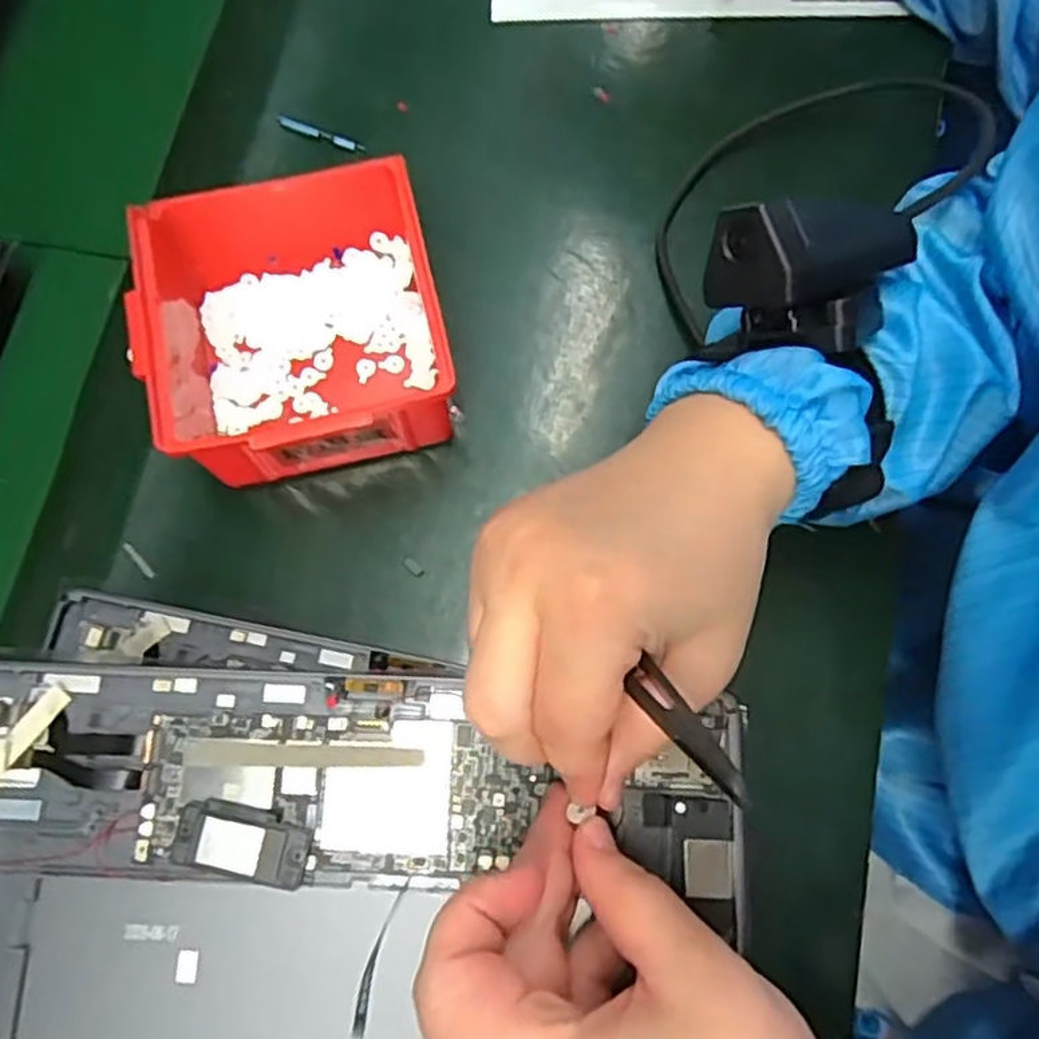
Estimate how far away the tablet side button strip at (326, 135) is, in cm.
42.0
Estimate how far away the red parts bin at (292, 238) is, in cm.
35.4
